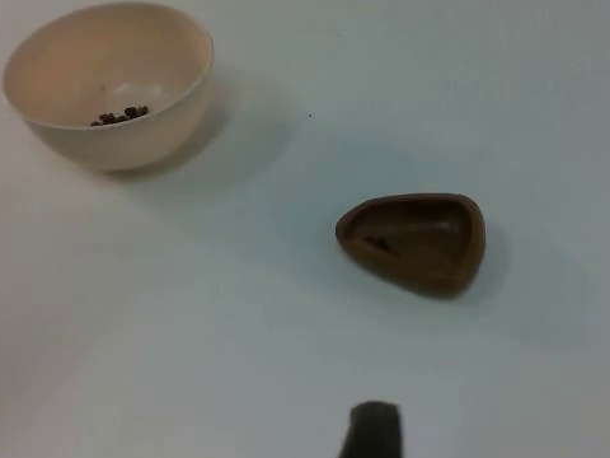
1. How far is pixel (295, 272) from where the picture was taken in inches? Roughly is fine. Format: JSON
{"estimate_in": 20}
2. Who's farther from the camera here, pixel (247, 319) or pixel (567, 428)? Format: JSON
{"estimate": "pixel (247, 319)"}
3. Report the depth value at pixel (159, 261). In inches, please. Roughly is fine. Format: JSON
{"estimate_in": 20}
